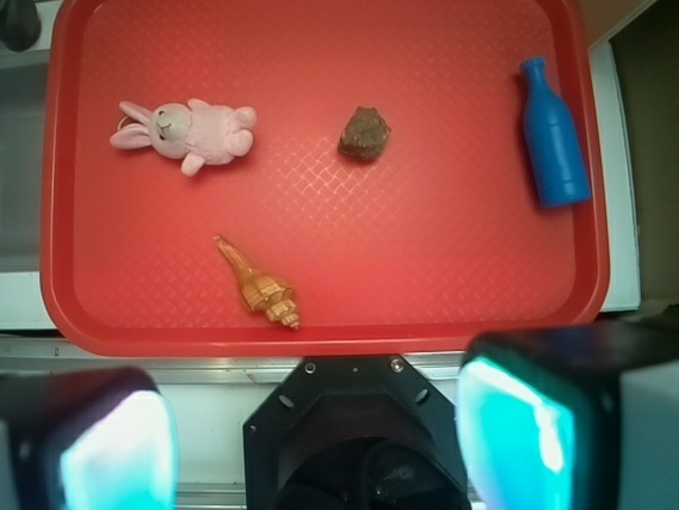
Between point (517, 160) and the pink bunny at (186, 133), which is nearer the lens? pink bunny at (186, 133)
From where this photo was taken, how far away is the blue bottle at (554, 137), in centimeters? Just the number. 27.7
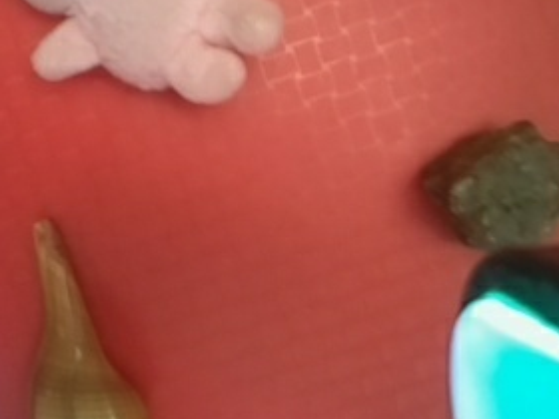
Between the rock at (498, 182) and point (246, 316), which is nearer the lens? rock at (498, 182)
From where this photo was taken, how far away is the seashell at (82, 386), in centimeters? Just the number. 17.7
